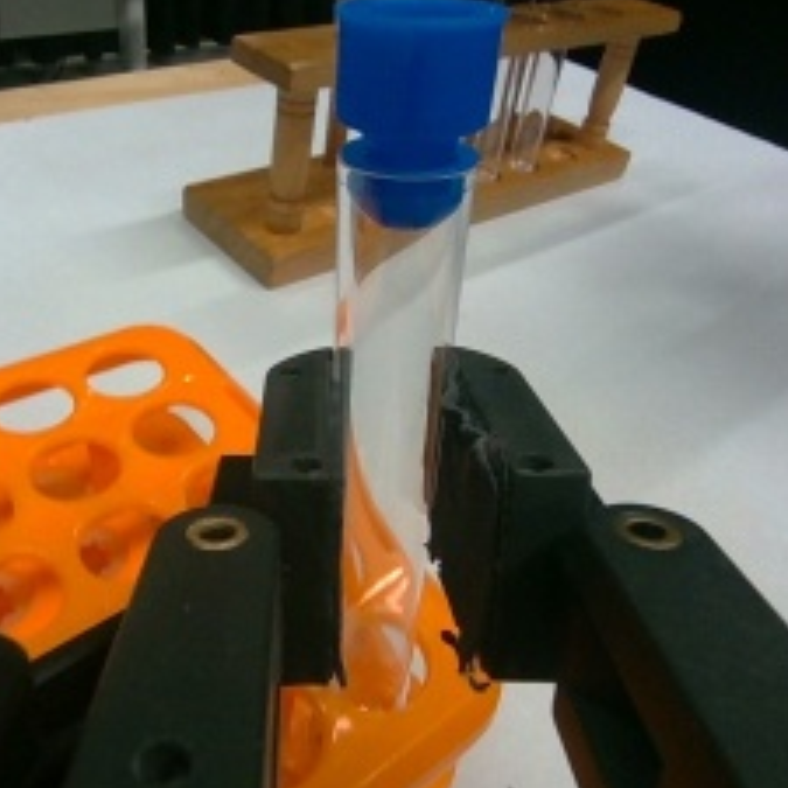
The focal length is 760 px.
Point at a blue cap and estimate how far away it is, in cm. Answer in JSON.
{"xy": [415, 40], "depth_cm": 5.7}
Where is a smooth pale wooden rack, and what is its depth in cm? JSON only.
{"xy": [260, 208], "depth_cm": 31.8}
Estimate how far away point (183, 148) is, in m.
0.390
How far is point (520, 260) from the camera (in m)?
0.337
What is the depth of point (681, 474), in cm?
24.3
